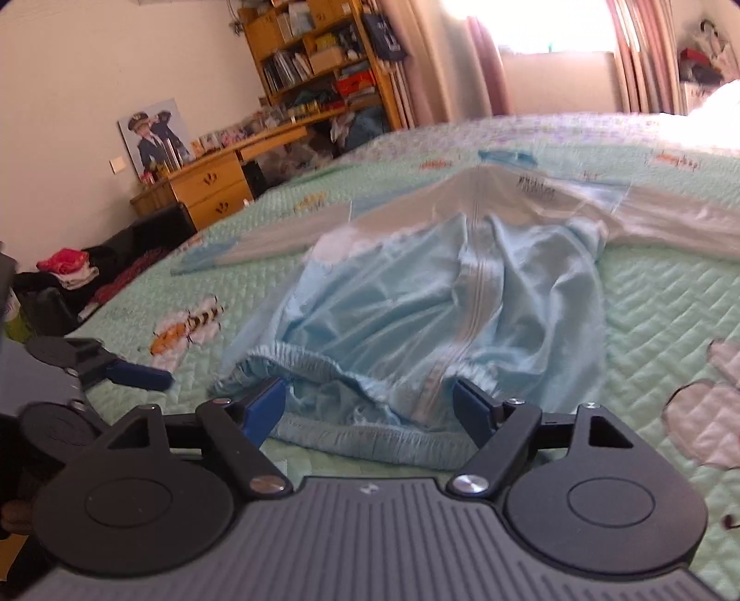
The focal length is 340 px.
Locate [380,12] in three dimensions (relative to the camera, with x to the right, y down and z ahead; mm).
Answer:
(61, -1992, 1756)

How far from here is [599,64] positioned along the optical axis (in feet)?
4.892

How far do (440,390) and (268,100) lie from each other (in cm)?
272.9

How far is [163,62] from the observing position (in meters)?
1.463

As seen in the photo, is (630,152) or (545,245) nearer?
(545,245)

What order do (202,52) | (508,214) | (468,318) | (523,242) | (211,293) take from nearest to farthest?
(468,318)
(523,242)
(508,214)
(211,293)
(202,52)

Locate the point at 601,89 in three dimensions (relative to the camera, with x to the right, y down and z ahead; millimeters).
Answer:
(1534, -1414, 1591)

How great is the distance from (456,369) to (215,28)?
279.5 cm

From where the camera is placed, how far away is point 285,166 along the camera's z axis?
215.0 cm

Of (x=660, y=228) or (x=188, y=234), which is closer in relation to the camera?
(x=660, y=228)

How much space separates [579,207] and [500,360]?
26.0 centimetres

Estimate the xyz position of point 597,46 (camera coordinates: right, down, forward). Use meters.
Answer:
(1.505, -1.694, 1.430)

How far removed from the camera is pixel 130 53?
125.0 cm

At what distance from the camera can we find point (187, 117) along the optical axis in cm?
170.7

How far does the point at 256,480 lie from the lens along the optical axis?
59 millimetres

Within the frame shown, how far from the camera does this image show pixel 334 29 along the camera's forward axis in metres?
1.851

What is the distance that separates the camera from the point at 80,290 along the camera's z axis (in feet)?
3.394

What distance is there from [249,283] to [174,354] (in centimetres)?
15.2

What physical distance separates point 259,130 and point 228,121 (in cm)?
23.8

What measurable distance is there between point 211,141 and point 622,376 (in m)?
2.354

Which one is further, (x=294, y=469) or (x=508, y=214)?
(x=508, y=214)

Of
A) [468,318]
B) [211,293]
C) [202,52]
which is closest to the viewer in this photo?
[468,318]

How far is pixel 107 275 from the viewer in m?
1.165
